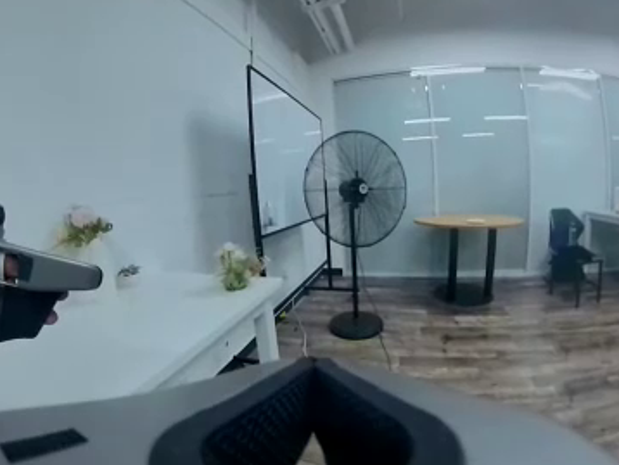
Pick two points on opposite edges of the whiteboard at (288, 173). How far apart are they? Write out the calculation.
Physical size: about 89.6 cm
Edge pixels: (284, 90), (291, 227)
Size in the image = sqrt((291 - 284)^2 + (227 - 90)^2) = 137 px
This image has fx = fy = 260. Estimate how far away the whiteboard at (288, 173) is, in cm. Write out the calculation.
Distance = focal length * physical size / size in the image = 260 * 89.6 / 137 = 170.0 cm
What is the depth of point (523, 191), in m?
2.455
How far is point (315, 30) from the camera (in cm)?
281.1
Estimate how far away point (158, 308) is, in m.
0.634
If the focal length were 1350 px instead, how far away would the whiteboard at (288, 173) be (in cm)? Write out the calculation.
Distance = focal length * physical size / size in the image = 1350 * 89.6 / 137 = 882.9 cm
